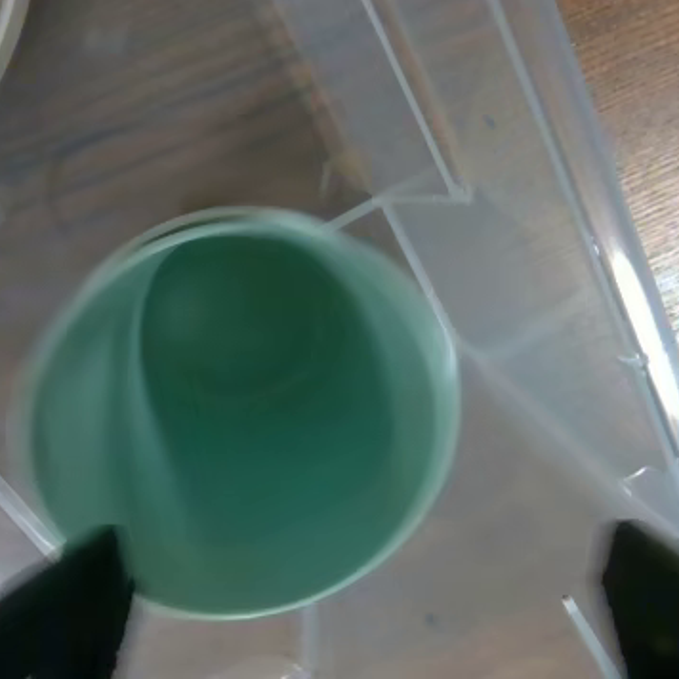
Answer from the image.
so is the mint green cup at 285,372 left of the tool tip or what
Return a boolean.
True
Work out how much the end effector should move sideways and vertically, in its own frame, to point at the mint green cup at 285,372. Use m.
Left 0.030 meters, then down 0.034 meters
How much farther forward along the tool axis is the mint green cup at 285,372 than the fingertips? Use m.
0.118 meters
